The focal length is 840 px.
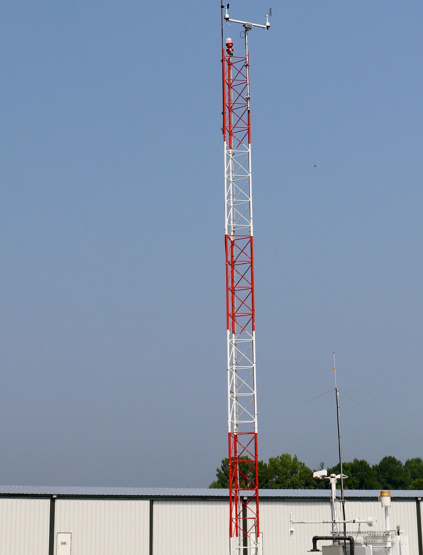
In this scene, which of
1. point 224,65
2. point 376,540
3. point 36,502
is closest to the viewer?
point 376,540

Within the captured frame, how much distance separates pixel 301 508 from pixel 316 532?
70.6 inches

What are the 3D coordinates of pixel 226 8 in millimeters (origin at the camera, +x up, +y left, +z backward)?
(7089, -408, -22229)

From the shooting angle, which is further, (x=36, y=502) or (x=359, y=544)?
(x=36, y=502)

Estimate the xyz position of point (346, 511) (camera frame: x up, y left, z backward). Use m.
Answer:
(-14.14, -8.16, -49.89)

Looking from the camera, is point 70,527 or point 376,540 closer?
point 376,540

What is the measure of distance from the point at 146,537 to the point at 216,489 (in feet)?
15.2

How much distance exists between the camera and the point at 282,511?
48122 mm

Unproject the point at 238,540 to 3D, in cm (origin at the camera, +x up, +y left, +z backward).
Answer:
(-587, -61, -1848)

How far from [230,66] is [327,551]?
12.1 m

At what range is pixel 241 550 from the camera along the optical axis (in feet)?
60.9

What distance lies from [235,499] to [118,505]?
28.0m

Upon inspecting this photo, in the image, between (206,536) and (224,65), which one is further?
(206,536)

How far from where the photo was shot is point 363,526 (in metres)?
49.3

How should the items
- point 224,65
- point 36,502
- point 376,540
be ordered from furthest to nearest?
1. point 36,502
2. point 224,65
3. point 376,540

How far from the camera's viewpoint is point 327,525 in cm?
4874

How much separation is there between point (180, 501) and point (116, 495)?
12.3 feet

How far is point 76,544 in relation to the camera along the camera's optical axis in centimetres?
4405

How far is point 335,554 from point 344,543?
303 mm

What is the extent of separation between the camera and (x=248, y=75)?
21389mm

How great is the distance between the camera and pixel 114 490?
46.5 meters

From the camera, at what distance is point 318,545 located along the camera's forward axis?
48.0 m

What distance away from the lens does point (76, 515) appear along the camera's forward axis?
44.4 meters
